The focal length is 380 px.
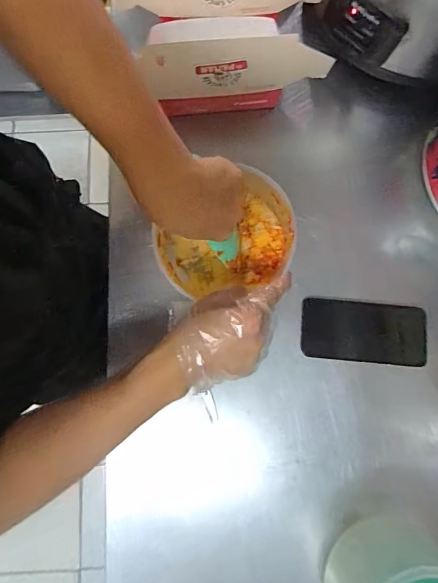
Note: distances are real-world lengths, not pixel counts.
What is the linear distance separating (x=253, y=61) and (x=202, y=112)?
143mm

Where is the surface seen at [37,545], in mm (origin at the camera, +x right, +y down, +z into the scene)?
(-621, 829, 1483)

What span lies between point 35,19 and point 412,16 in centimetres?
43.4

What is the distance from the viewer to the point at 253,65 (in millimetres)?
421

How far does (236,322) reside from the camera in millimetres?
375

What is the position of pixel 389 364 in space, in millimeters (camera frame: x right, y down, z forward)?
(231, 90, 542)

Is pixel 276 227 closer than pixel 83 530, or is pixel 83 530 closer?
pixel 276 227

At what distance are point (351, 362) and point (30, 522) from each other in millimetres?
1495

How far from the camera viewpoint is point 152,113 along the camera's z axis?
269mm

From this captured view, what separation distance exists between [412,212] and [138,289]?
1.501 feet

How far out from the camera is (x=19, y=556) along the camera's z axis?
146.0cm

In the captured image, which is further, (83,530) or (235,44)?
(83,530)

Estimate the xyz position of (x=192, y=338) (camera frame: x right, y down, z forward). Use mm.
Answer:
(-25, 37, 375)

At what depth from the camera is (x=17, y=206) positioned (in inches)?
17.02

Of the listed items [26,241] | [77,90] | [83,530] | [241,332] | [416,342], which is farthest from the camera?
[83,530]

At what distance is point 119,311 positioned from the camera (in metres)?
0.554

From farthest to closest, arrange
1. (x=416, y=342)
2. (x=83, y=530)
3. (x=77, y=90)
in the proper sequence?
(x=83, y=530)
(x=416, y=342)
(x=77, y=90)

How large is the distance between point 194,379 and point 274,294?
0.379 ft

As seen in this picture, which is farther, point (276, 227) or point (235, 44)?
point (276, 227)

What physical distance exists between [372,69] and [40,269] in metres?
0.546

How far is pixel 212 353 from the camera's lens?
378 millimetres

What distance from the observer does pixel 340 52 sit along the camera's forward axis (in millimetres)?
520

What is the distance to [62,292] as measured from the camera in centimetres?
48.6
